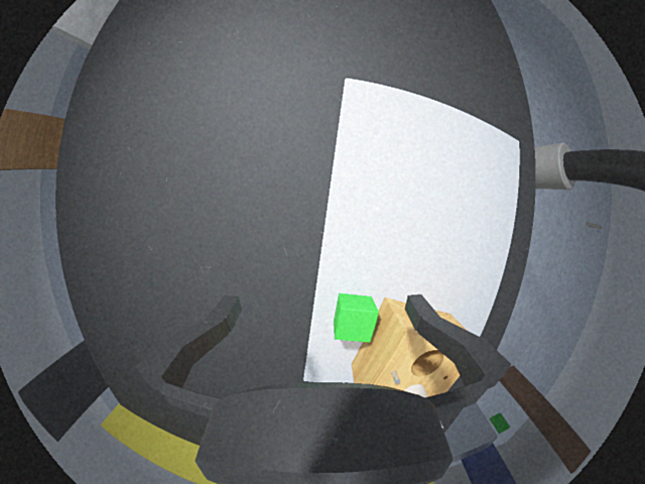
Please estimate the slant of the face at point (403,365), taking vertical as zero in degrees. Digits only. 90
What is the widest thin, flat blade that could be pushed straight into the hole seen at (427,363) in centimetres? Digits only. 4
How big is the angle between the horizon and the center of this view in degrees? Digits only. 79
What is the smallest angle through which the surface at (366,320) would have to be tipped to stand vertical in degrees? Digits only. 90
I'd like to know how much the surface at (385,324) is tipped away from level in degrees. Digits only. 90
